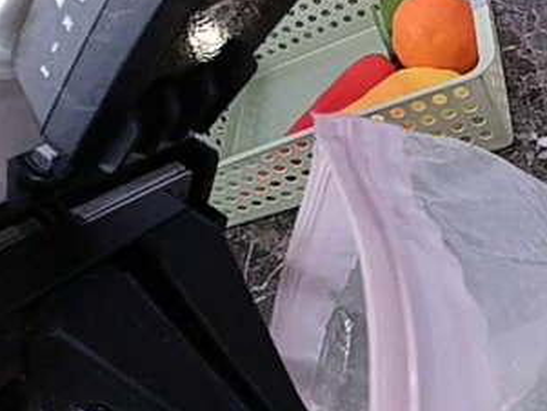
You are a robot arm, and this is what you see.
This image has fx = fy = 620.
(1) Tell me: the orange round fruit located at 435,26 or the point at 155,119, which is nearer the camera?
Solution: the point at 155,119
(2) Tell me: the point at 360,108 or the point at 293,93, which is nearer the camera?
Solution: the point at 360,108
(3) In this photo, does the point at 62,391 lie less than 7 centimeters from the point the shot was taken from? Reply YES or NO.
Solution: NO
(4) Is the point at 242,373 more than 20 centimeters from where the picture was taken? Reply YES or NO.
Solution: NO
